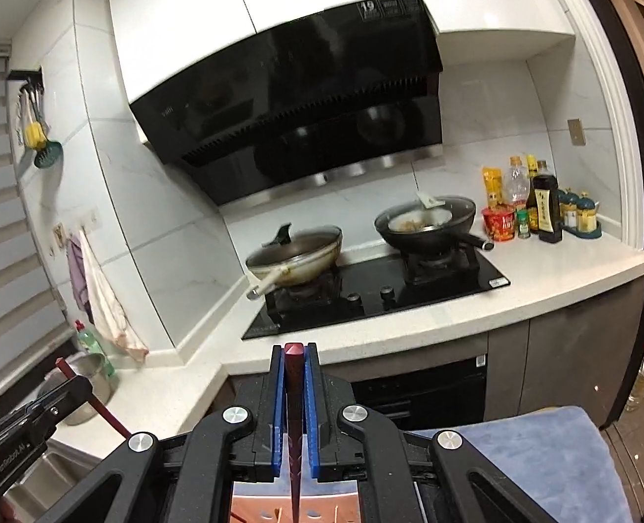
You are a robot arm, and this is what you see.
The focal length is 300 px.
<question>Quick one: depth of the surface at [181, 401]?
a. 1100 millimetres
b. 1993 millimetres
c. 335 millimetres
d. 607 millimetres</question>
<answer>d</answer>
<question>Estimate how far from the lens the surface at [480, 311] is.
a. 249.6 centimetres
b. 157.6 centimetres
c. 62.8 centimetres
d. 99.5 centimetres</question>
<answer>c</answer>
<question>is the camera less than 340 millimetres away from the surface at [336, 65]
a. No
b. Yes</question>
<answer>a</answer>
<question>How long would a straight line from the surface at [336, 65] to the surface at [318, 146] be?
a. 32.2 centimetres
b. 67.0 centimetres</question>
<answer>a</answer>
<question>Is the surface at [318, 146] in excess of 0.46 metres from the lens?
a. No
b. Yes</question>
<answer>b</answer>
